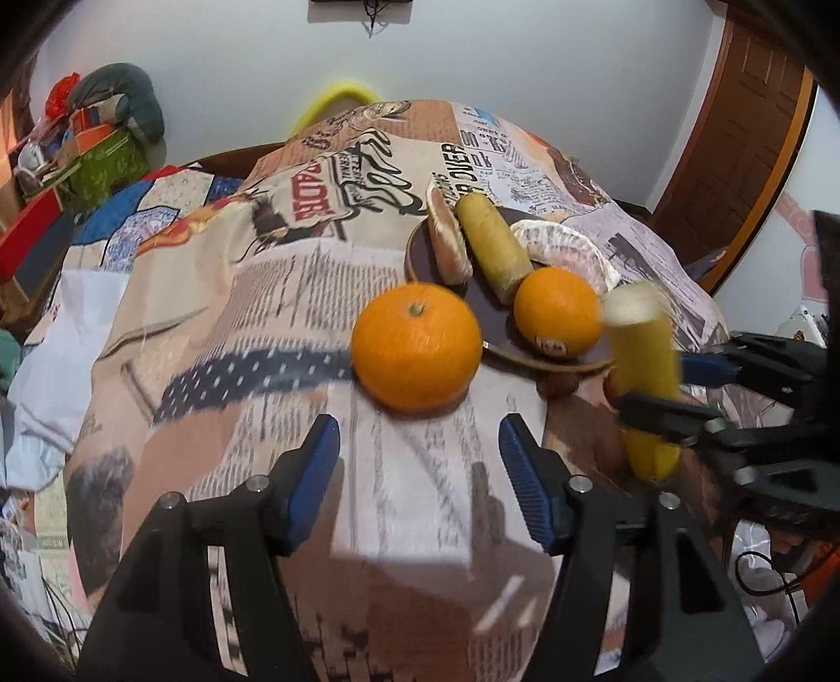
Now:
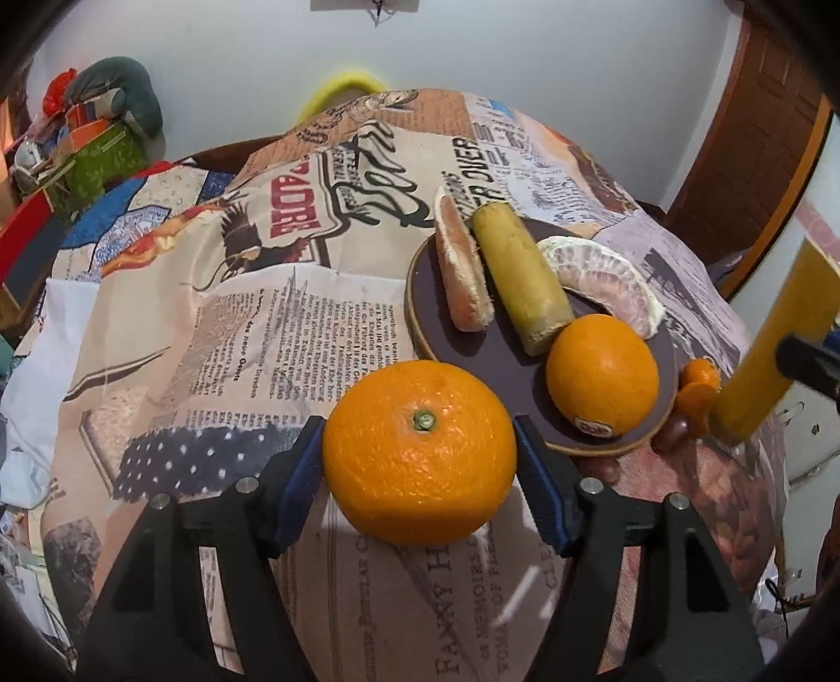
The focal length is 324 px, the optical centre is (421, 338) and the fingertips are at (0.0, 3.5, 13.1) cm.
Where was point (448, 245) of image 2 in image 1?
[437, 222]
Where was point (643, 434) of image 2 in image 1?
[596, 360]
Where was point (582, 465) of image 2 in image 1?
[545, 377]
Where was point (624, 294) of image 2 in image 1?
[582, 262]
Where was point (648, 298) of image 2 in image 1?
[604, 266]
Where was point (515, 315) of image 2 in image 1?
[488, 271]
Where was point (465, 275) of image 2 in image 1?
[449, 238]
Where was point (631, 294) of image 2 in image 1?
[589, 262]
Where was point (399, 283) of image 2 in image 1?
[400, 253]
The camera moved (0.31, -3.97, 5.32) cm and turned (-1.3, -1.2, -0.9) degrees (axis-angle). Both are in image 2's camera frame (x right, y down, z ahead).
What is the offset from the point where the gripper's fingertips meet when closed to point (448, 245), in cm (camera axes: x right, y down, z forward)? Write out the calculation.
Match in image 1: (437, 222)
Lens distortion: too large to triangulate
Estimated depth ~ 17.1 cm
Right of the camera = (x - centre x) * depth / focal length = (448 - 421) * 17.1 / 324 = 1.4 cm
Down from the camera = (y - centre y) * depth / focal length = (245 - 338) * 17.1 / 324 = -4.9 cm
Offset = (right, down, depth) - fingertips = (1.4, -4.9, 17.1) - (0.0, 3.5, 13.1) = (1.4, -8.4, 4.0) cm
Is that point where the fingertips would close? no
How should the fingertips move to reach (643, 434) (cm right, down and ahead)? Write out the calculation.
Match in image 1: (596, 360)
Lens distortion: too large to triangulate
Estimated depth ~ 14.1 cm
Right of the camera ~ 12.2 cm
Down from the camera ~ 5.3 cm
Offset = (right, down, depth) - fingertips = (12.2, 5.3, 14.1) - (0.0, 3.5, 13.1) = (12.2, 1.8, 1.0) cm
Is that point where the fingertips would close? no
